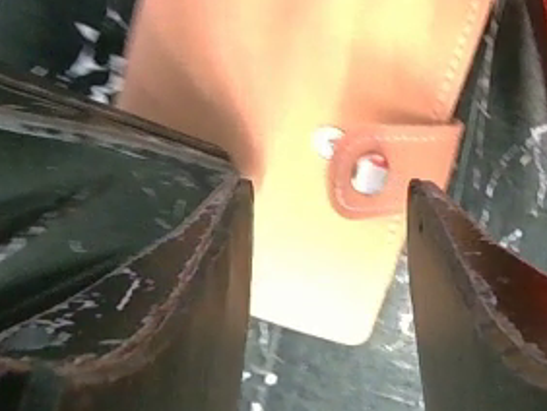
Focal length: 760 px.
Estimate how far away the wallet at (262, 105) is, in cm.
18.9
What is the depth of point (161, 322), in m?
0.081
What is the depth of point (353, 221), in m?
0.194
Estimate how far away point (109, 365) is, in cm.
6.3
